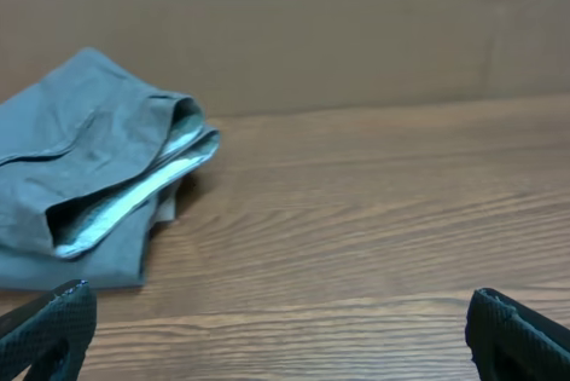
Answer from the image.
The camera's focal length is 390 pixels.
Prompt: the grey cloth near (x=34, y=195) less than 0.46 metres from the end effector fingertips
True or false?
Response: true

